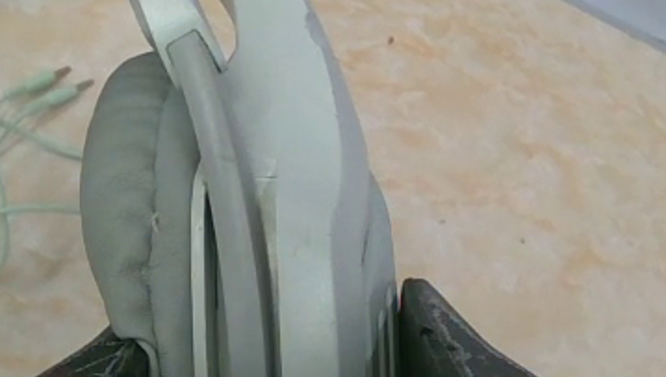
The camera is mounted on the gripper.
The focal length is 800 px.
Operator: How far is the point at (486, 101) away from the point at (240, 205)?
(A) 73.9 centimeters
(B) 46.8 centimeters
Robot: (B) 46.8 centimeters
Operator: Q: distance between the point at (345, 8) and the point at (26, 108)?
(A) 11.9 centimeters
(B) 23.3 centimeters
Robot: (B) 23.3 centimeters
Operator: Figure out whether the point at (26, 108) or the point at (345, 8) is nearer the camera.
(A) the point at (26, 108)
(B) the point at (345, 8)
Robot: (A) the point at (26, 108)
